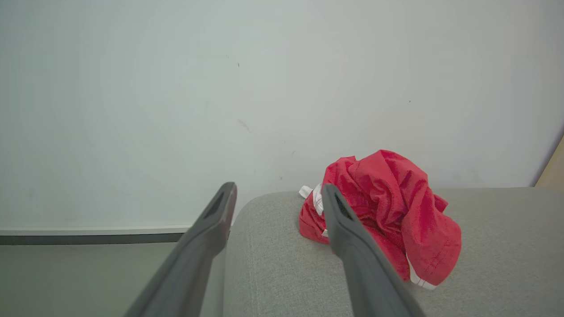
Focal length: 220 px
For the seat at [282, 265] and the point at [243, 220], whose distance to the camera is larger?
A: the point at [243, 220]
B: the seat at [282, 265]
A
Measure the straight-line distance from the clothing at [389, 206] to the seat at [282, 265].
A: 16.3 centimetres
B: 31.2 centimetres
C: 59.6 centimetres
A
Who's farther from the camera here, the point at [450, 55] or the point at [65, 294]?
A: the point at [65, 294]
B: the point at [450, 55]
B
Next: the point at [314, 11] or the clothing at [389, 206], which is closer to the camera?
A: the point at [314, 11]
B: the clothing at [389, 206]
B
When you look at this photo, can you tell me which of the two, the point at [403, 111] or the point at [96, 297], is positioned farther away from the camera that took it?
A: the point at [96, 297]
B: the point at [403, 111]
B
Check: the point at [103, 262] nearer than 110 centimetres to camera?
A: No
B: Yes
B
